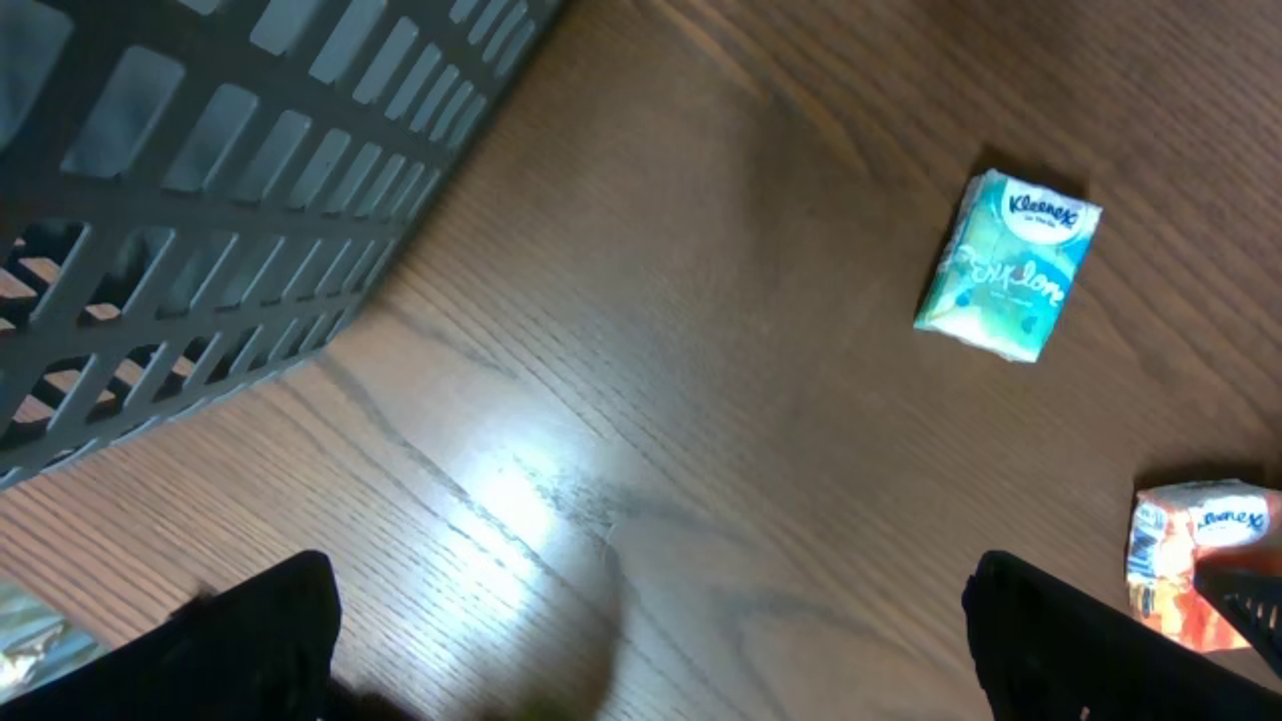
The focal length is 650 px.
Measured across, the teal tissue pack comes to 5.3 centimeters.
